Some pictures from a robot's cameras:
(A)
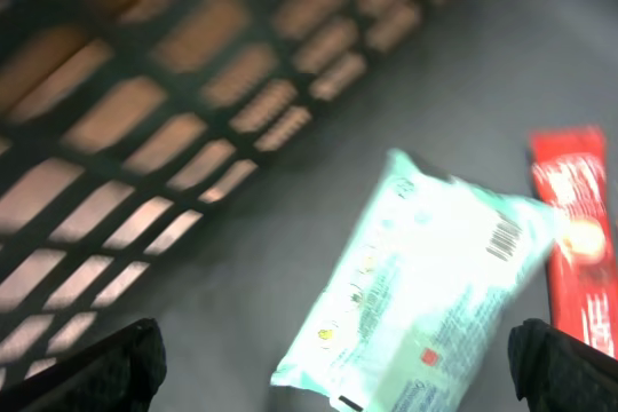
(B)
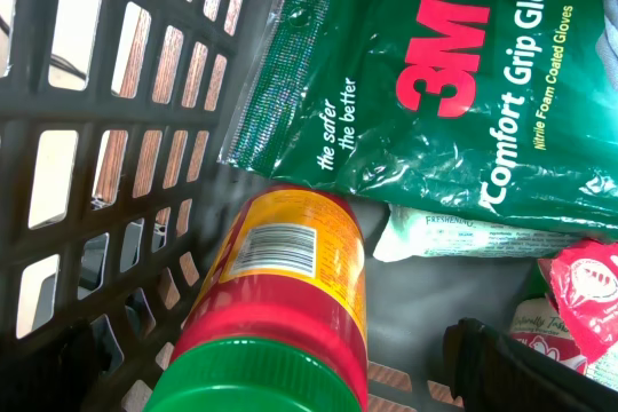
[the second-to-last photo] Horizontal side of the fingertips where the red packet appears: right
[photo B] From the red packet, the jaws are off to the left as seen in the photo.
